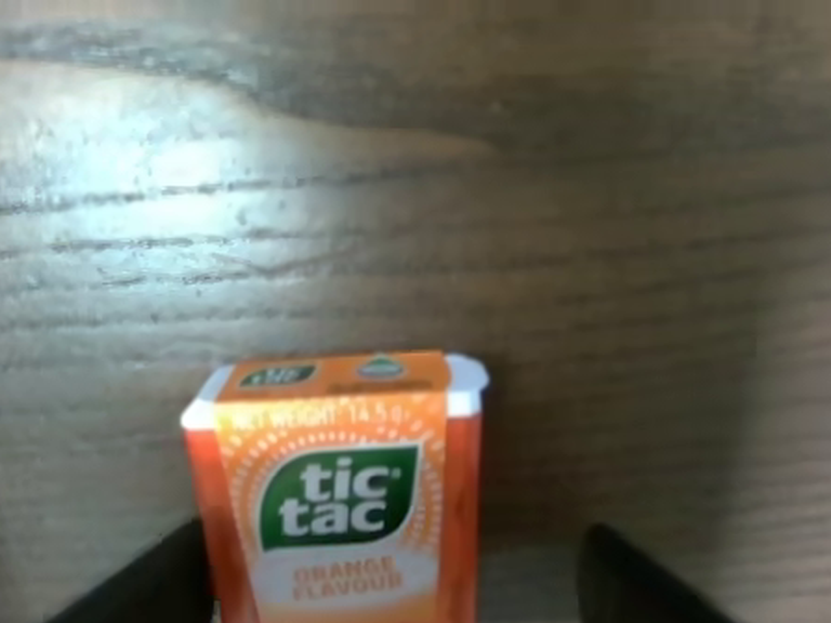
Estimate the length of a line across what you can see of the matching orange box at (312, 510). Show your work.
Physical span ≈ 3.5 cm
Edges: (201, 510), (476, 510)
Span in pixels = 476 − 201 = 275 px
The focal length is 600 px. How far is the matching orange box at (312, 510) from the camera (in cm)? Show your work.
Distance = focal length × physical span ÷ span in pixels = 600 × 3.5 ÷ 275 = 7.6 cm
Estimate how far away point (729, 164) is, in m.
0.084
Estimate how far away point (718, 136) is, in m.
0.083
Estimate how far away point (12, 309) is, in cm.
8.6
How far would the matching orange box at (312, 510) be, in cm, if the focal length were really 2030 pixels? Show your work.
Distance = focal length × physical span ÷ span in pixels = 2030 × 3.5 ÷ 275 = 25.8 cm
